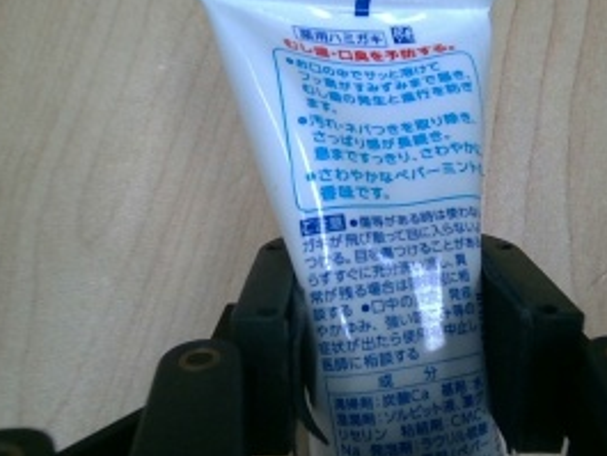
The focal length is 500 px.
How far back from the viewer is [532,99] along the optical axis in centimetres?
12.2

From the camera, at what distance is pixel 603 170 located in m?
0.122

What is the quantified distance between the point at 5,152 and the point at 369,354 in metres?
0.094

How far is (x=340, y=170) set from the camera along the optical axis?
0.259ft

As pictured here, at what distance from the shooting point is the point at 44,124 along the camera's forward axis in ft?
0.388

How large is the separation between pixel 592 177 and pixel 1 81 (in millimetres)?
144

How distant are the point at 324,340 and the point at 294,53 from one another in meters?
0.046

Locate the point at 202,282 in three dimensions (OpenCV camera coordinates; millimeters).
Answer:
(-23, 13, 116)

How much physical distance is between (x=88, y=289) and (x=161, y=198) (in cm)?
2.6

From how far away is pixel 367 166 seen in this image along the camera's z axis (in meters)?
0.079

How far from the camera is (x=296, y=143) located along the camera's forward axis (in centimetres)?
7.9

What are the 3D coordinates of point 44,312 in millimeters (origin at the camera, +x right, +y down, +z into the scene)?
(-57, 19, 115)

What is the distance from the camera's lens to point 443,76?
0.262 ft

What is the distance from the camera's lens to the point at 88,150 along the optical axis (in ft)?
0.388

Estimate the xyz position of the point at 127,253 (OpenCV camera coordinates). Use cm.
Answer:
(-4.0, 0.6, 11.6)

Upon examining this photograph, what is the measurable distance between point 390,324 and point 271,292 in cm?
2.0

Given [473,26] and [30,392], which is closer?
[473,26]

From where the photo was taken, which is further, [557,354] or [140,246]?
[140,246]

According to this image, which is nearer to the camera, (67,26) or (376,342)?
(376,342)

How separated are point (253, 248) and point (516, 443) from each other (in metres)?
0.069

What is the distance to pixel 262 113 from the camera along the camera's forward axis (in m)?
0.080
